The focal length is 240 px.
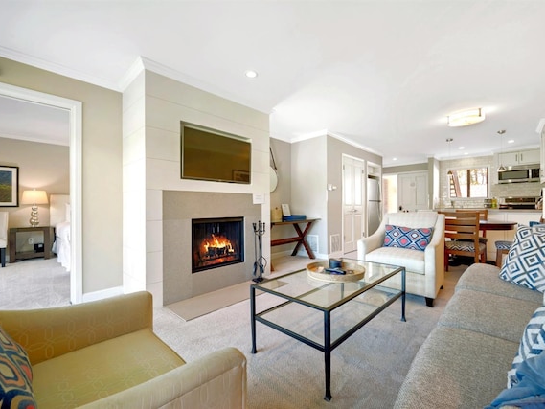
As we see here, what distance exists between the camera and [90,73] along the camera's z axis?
2600mm

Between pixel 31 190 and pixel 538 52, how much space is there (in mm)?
7594

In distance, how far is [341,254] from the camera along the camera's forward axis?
495 cm

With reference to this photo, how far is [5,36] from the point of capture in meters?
2.08

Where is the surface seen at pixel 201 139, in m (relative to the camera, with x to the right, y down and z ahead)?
(-0.81, -0.75, 2.83)

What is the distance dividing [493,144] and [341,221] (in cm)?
419

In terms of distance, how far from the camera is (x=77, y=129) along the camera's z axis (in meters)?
2.57

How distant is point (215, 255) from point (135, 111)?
5.96ft

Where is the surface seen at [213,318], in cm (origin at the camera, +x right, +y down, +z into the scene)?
(-54, 103, 223)

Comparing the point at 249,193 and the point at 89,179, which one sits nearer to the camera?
the point at 89,179

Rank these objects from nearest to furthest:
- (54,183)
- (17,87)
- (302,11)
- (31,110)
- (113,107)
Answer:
(302,11), (17,87), (113,107), (31,110), (54,183)

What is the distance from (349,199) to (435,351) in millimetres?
4567

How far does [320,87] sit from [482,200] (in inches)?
253

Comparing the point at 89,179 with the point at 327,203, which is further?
the point at 327,203

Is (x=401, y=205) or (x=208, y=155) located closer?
(x=208, y=155)

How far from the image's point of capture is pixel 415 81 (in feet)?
9.18

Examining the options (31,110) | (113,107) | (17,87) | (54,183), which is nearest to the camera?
(17,87)

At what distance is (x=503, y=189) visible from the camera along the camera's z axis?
20.5 feet

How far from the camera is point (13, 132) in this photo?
4.43m

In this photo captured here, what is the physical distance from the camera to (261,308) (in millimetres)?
2348

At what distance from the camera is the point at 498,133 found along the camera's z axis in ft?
15.8

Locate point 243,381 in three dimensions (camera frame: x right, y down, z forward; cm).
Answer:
(-9, 58, 80)

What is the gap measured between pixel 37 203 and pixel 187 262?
412 centimetres
